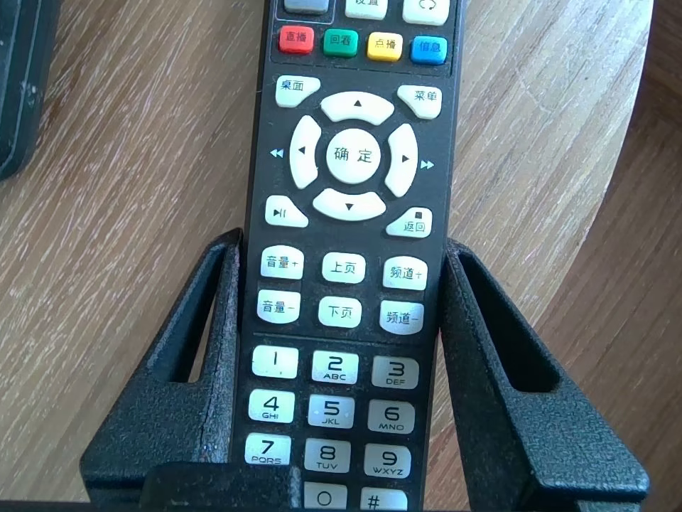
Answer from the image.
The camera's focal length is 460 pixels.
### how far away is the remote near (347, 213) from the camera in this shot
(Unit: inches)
3.9 in.

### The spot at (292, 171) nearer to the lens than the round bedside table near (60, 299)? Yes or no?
Yes.

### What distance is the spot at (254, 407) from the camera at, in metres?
0.100 m.

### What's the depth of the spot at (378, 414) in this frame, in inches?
4.0 in.

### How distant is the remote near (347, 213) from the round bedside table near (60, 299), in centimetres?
9.9 cm.

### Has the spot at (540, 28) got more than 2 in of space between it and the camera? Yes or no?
Yes.

